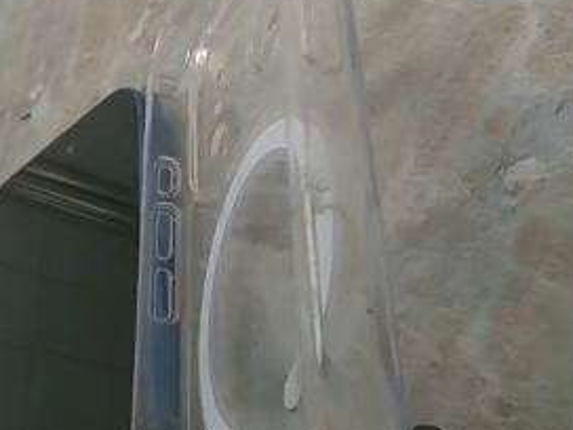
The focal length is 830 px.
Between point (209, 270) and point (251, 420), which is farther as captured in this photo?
point (209, 270)

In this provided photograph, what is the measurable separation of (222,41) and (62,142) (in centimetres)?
5.2

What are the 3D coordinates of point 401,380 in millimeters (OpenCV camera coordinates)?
(17, 25, 125)

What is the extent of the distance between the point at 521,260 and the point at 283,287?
4.1 cm

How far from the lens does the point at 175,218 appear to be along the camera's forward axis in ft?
0.581

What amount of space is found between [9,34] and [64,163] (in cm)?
11.6

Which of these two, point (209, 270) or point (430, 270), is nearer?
point (430, 270)

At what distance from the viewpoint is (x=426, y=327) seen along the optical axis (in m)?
0.130

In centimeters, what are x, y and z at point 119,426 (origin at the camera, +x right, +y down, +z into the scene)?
(-3.2, 4.0, 15.9)

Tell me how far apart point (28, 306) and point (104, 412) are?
1.81 inches

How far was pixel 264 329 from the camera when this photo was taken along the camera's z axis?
0.144 m

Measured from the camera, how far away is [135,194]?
182 millimetres

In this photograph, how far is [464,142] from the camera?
5.41 inches

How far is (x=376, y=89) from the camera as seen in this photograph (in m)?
0.157

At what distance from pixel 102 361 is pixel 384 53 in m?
0.084

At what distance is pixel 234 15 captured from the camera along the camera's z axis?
0.640ft

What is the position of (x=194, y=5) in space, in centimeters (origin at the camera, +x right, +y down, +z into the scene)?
(-2.4, -5.5, 21.4)

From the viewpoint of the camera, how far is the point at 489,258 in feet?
0.415

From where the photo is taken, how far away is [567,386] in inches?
4.39

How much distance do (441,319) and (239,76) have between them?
77 millimetres
